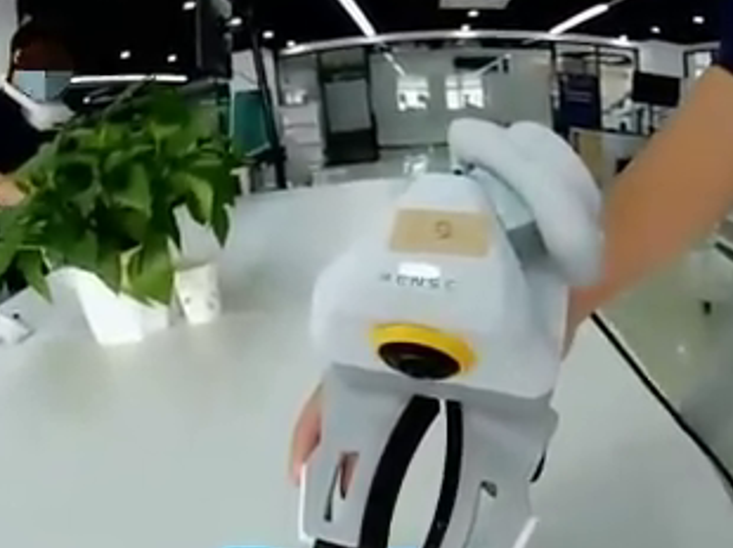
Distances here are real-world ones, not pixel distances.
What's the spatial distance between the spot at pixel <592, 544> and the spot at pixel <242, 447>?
My estimate is 28.0 cm.
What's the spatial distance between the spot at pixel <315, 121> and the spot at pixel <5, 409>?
My estimate is 576.3 cm.
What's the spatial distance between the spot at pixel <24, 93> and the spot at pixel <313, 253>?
My estimate is 107.0 cm.
